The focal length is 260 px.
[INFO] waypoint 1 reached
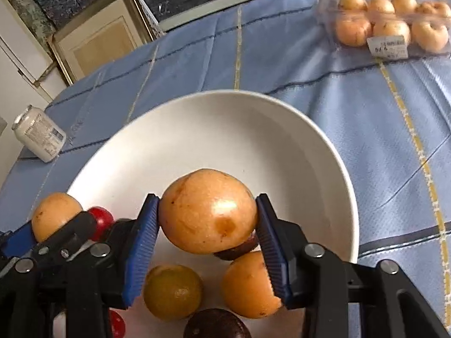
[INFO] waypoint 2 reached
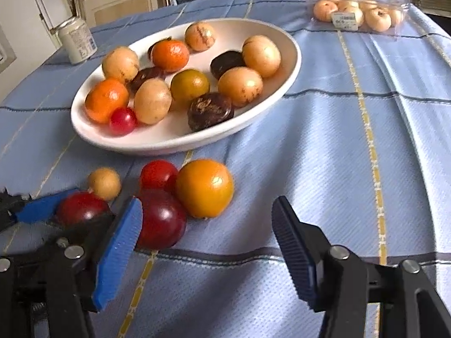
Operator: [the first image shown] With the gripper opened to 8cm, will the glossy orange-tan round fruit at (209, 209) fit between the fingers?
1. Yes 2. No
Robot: 1
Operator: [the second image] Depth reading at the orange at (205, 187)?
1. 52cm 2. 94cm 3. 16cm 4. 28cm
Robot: 3
